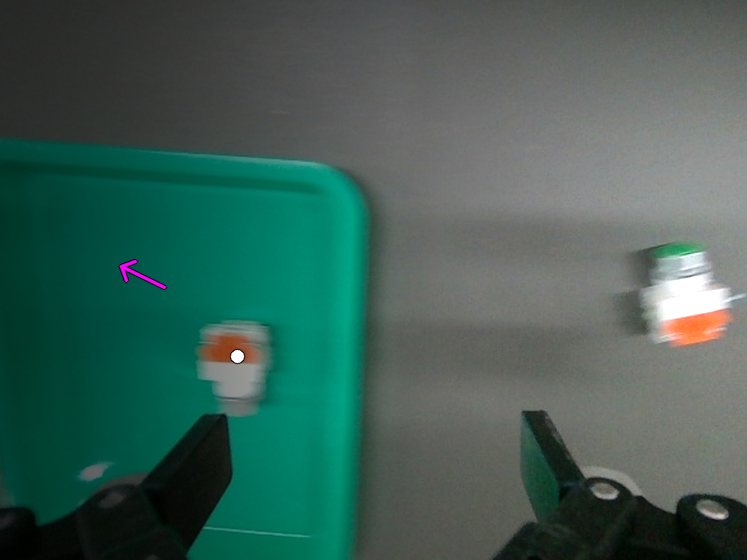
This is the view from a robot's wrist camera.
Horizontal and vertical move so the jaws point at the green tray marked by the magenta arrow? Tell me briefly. Roughly 7.8 in to the left and 1.5 in up.
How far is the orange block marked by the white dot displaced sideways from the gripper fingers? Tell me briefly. It's 4.2 in to the left.
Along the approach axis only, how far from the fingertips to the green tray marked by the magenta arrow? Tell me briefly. Estimated 7.7 in.
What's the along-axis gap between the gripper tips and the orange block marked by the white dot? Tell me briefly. Something like 6.7 in.
